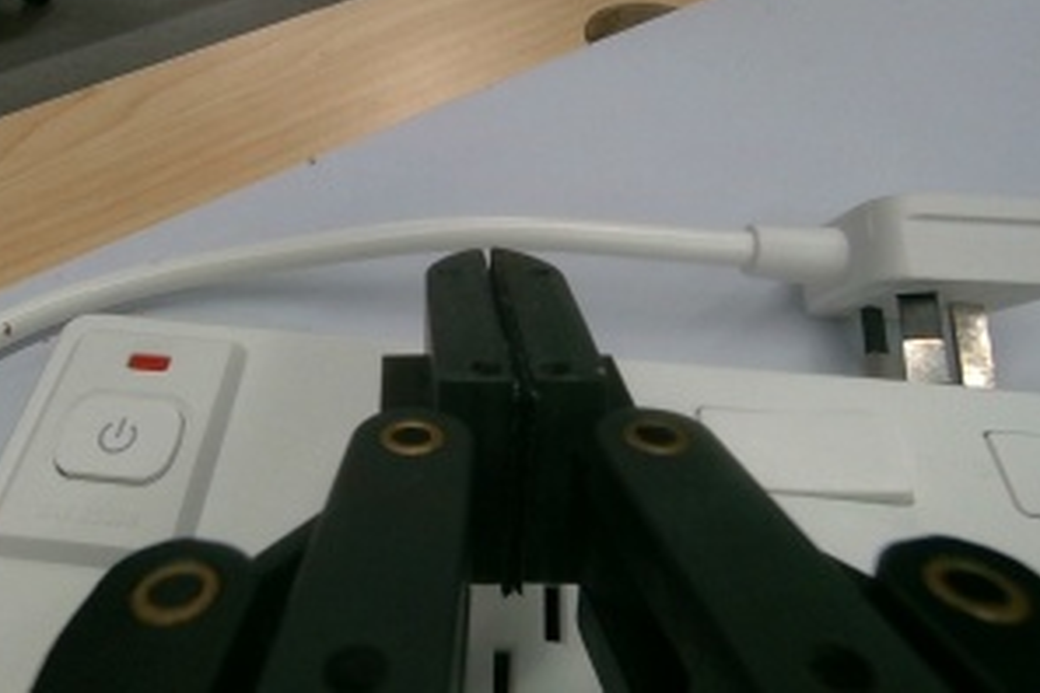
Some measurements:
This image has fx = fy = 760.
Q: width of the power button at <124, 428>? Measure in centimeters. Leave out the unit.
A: 1.8
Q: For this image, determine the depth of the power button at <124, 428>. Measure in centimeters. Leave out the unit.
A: 11.4
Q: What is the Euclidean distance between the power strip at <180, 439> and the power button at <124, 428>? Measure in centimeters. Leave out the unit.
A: 0.9
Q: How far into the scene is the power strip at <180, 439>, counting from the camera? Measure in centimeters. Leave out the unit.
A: 11.4
